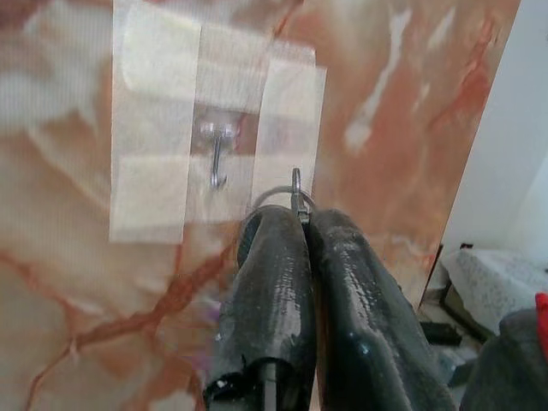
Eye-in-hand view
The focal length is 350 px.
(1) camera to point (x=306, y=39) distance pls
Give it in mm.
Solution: About 169 mm from the camera.
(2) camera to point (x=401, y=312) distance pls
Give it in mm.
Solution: About 59 mm from the camera.
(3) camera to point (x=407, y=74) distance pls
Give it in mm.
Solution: About 198 mm from the camera.
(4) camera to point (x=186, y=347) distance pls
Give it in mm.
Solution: About 200 mm from the camera.
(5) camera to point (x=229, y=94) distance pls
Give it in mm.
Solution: About 163 mm from the camera.
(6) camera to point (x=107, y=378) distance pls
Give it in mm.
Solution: About 189 mm from the camera.
